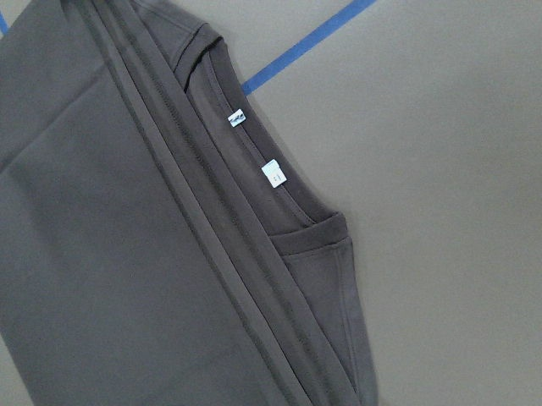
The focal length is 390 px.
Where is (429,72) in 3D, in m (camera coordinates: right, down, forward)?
(0.105, -0.086, 0.261)

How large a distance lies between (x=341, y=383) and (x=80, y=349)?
0.251 m

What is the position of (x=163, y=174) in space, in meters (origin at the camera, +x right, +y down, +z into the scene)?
(-0.092, -0.023, 0.332)

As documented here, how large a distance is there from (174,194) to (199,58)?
113mm

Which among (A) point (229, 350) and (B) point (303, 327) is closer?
(B) point (303, 327)

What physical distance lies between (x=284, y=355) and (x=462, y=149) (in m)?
0.198

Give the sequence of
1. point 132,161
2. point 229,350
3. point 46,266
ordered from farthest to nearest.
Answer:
point 46,266 → point 132,161 → point 229,350

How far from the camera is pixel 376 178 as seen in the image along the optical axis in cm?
27.6

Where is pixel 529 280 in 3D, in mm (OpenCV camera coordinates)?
(164, 50, 248)

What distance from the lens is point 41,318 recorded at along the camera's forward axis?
389 mm

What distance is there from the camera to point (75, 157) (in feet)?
1.194

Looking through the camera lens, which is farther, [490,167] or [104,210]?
[104,210]

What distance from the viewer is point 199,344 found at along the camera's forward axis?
1.079ft

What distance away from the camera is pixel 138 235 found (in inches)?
13.57

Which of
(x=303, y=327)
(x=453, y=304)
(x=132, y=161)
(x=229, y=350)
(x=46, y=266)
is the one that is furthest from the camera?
(x=46, y=266)

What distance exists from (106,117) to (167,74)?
0.073m

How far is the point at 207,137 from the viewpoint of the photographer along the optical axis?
12.41 inches

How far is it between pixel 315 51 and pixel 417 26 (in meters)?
0.071

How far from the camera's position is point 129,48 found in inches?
13.33

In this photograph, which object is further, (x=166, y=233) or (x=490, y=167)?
(x=166, y=233)

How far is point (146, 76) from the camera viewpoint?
0.333 m

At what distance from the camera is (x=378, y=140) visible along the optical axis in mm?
274

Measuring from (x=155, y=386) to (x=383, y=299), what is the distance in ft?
0.713
